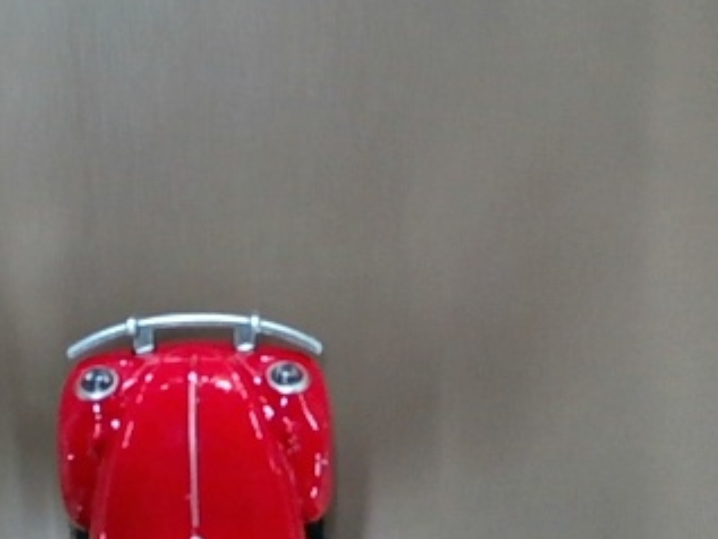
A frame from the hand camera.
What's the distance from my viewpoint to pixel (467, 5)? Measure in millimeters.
About 154 millimeters
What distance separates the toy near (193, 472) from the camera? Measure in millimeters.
About 125 millimeters
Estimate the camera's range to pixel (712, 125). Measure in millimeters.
About 164 millimeters
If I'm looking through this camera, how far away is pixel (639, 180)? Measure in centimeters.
About 16.3 centimeters
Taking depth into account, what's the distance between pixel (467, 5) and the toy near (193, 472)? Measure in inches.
About 3.6 inches
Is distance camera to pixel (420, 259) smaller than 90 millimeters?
No
